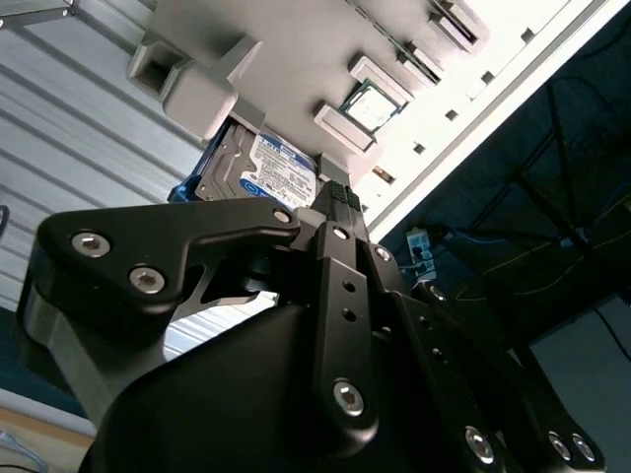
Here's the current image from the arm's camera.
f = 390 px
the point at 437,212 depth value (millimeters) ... 1321
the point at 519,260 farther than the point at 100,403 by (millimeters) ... 1374
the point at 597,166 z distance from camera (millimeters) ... 1230
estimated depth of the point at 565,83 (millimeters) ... 1091
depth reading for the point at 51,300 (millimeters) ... 71
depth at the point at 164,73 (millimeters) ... 304
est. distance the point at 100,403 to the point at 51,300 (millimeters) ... 21
